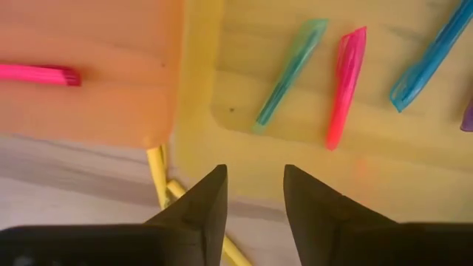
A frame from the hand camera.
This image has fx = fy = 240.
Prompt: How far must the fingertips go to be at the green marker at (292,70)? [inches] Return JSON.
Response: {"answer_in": 3.8}

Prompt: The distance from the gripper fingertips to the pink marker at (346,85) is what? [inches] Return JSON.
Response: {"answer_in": 4.0}

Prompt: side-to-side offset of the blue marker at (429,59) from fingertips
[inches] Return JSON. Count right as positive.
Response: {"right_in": 4.7}

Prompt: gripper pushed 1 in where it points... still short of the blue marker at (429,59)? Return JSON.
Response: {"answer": true}

